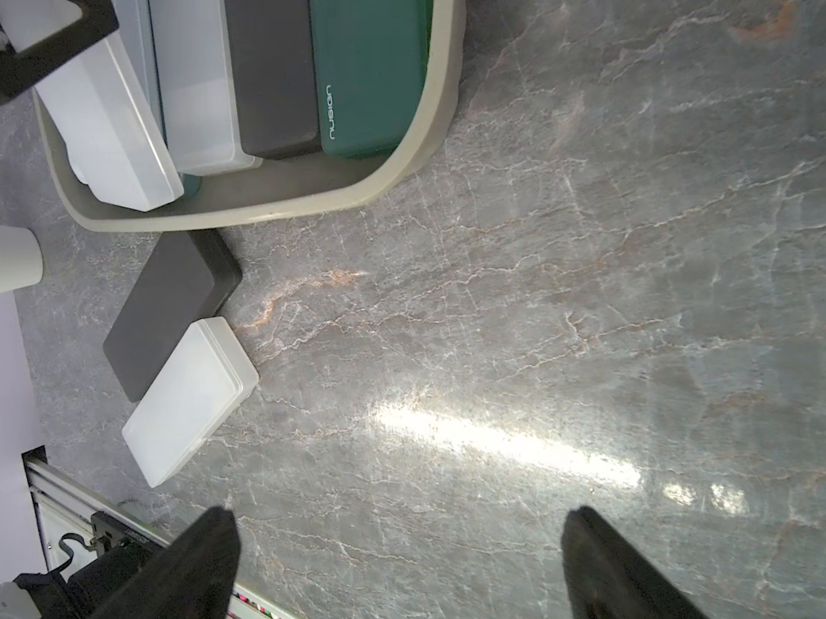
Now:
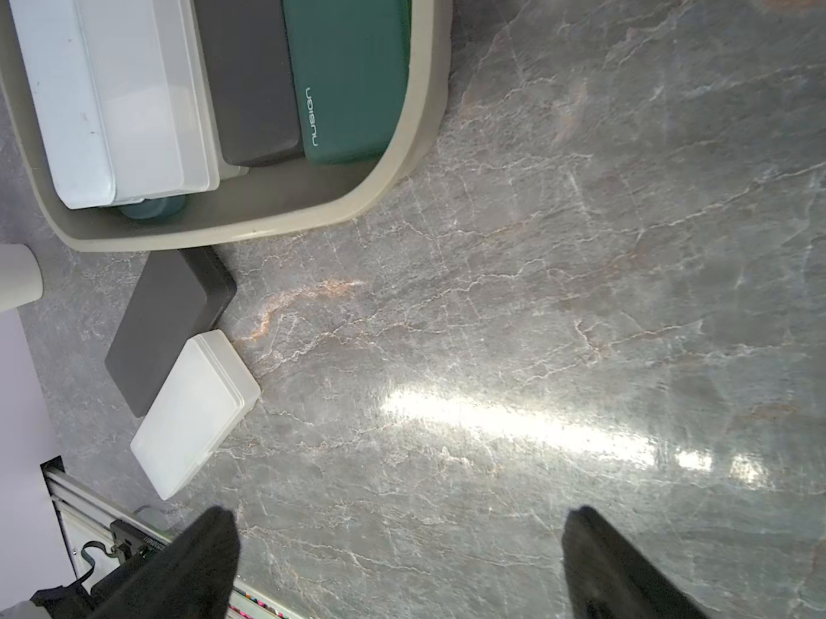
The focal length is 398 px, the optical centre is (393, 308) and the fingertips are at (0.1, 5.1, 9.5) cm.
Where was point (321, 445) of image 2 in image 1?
[316, 433]
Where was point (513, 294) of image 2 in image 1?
[510, 287]
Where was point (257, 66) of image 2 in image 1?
[281, 64]
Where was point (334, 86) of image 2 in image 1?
[354, 84]
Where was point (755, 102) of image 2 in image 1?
[730, 118]
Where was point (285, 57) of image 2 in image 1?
[309, 56]
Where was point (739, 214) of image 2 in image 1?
[715, 218]
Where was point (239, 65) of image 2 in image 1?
[264, 62]
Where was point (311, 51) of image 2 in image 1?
[334, 52]
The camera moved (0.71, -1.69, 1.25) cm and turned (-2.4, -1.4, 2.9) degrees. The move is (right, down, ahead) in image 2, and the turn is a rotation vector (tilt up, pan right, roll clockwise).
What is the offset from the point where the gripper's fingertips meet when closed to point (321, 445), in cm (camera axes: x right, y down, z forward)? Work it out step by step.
In image 1: (316, 433)
Lens distortion: small
Without the rotation = (316, 433) rotated by (2.4, 1.4, -2.9) degrees = (333, 418)
Shift in y = 418 - 445 = -27 px
Pixels from centre = 418 - 308 = 110 px
Depth = (focal length · move down - pixels from centre · move ahead) / shift = (398 · (-1.69) - 110 · 1.25) / (-27) = (-672.62 - 137.5) / (-27) = -810.12 / (-27) = 30.0 cm
Right of the camera ≈ -5.4 cm
Down from the camera ≈ 9.7 cm
Offset = (right, down, depth) - fingertips = (-5.4, 9.7, 30.0) - (0.1, 5.1, 9.5) = (-5.5, 4.6, 20.5) cm
Between the fingers? no
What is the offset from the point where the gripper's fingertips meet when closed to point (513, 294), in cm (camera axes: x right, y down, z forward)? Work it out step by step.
In image 1: (510, 287)
Lens distortion: small
Without the rotation = (510, 287) rotated by (2.4, 1.4, -2.9) degrees = (519, 264)
Shift in y = 264 - 294 = -30 px
Pixels from centre = 264 - 308 = -44 px
Depth = (focal length · move down - pixels from centre · move ahead) / shift = (398 · (-1.69) - (-44) · 1.25) / (-30) = (-672.62 - (-55)) / (-30) = -617.62 / (-30) = 20.6 cm
Right of the camera = (x - centre x) · depth / focal length = (513 - 393) · 20.6 / 398 = 6.2 cm
Down from the camera = (y - centre y) · depth / focal length = (294 - 308) · 20.6 / 398 = -0.7 cm
Offset = (right, down, depth) - fingertips = (6.2, -0.7, 20.6) - (0.1, 5.1, 9.5) = (6.1, -5.8, 11.1) cm
Between the fingers? no
